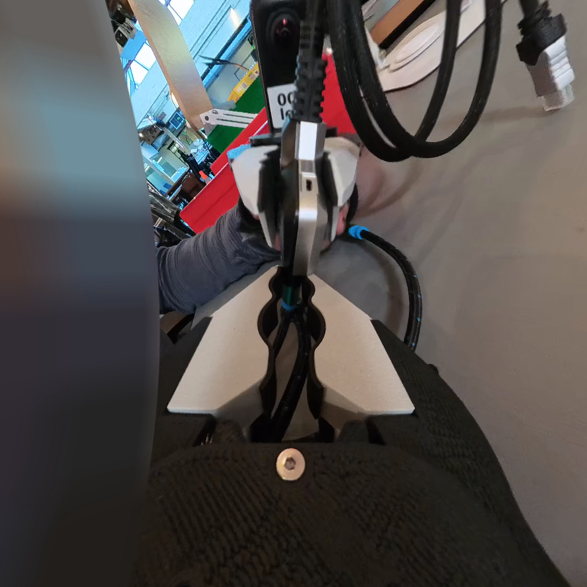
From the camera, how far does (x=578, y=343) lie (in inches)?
3.80

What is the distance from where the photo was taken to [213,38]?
4.055 metres

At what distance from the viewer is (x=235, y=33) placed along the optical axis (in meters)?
4.012

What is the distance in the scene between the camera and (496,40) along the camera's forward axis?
0.418 feet

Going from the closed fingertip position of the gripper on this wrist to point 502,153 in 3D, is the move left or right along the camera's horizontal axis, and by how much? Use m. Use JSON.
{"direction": "right", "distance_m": 0.146}

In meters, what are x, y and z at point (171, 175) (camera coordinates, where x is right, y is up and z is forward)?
(-2.260, 2.181, 4.546)

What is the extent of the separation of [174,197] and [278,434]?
4071 mm

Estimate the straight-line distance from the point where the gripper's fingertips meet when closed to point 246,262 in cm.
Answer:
18.3

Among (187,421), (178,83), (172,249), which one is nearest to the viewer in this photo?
(187,421)

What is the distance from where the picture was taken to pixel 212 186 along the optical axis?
1.129ft

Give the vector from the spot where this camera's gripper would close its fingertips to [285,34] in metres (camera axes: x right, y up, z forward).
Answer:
(-0.005, 0.168, 0.019)

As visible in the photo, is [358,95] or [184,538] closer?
[184,538]

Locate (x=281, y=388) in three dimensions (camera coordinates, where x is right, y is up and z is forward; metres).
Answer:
(-0.009, -0.072, 0.186)

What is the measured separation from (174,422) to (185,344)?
28 millimetres

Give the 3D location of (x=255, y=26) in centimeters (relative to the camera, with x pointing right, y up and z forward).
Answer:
(-2.6, 18.3, 16.9)

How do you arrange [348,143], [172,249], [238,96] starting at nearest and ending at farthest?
[348,143] < [172,249] < [238,96]

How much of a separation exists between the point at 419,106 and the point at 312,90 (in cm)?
26.5

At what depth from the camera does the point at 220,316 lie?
0.097 meters

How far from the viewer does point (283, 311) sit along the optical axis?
142mm

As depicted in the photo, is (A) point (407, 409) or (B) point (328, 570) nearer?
(B) point (328, 570)

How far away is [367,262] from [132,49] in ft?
20.757

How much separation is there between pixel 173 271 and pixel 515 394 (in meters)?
0.385

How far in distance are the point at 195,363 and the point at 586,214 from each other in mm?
187

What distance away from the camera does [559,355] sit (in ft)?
0.322

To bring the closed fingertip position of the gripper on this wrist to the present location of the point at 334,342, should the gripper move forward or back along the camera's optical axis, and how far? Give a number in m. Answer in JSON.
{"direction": "back", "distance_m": 0.069}

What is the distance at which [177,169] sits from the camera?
4575 mm

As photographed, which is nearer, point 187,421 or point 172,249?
point 187,421
